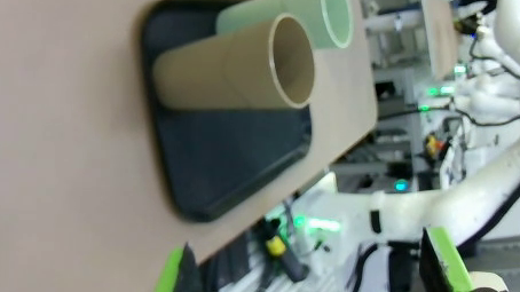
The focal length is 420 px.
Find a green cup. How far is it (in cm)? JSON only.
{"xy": [318, 2], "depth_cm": 44.7}
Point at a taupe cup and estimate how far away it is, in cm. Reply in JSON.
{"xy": [260, 65], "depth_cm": 34.8}
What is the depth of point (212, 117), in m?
0.51
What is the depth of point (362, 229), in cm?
91.5
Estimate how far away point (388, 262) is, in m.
2.44
